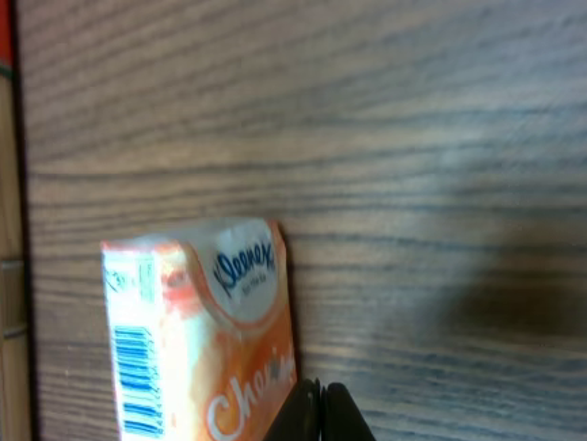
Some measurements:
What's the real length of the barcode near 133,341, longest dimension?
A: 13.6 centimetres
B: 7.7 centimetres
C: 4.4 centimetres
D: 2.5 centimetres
D: 2.5 centimetres
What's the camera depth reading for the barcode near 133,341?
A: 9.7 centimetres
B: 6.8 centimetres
A: 9.7 centimetres
